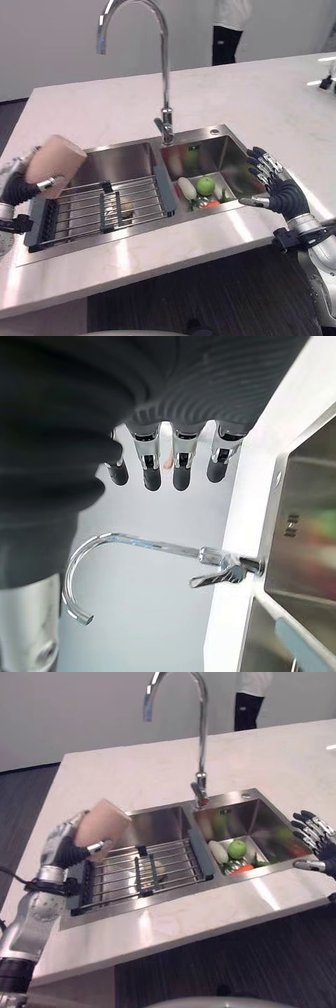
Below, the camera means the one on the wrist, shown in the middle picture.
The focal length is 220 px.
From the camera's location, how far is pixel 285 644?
11.61 inches

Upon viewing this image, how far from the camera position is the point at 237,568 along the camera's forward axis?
429 mm

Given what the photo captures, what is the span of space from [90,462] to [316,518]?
511 millimetres

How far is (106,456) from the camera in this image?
0.216 ft

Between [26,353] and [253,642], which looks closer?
[26,353]

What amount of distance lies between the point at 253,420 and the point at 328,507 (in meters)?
0.449

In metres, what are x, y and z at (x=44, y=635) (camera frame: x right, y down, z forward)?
(-0.036, 0.038, 0.062)

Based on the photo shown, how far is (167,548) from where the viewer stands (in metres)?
0.487

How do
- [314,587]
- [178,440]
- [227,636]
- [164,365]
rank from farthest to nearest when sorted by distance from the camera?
[227,636], [314,587], [178,440], [164,365]

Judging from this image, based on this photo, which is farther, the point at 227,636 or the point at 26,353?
the point at 227,636

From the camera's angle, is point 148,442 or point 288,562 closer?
point 148,442

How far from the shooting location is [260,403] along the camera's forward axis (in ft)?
0.299

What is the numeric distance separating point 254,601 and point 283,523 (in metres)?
0.194

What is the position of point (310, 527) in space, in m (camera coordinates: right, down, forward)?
(0.290, 0.048, 0.457)

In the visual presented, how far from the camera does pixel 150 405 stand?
0.269 feet

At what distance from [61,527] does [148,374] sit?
48 mm

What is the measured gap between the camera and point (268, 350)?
6.7cm

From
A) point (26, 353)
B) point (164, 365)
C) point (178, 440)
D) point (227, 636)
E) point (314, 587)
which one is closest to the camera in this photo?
point (26, 353)

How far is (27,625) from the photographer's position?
58mm

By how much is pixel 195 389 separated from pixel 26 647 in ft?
0.318

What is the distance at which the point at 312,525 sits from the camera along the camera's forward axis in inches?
17.96

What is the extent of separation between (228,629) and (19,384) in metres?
0.840

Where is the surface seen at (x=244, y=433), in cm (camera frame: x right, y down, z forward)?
(4.2, -3.9, 12.6)
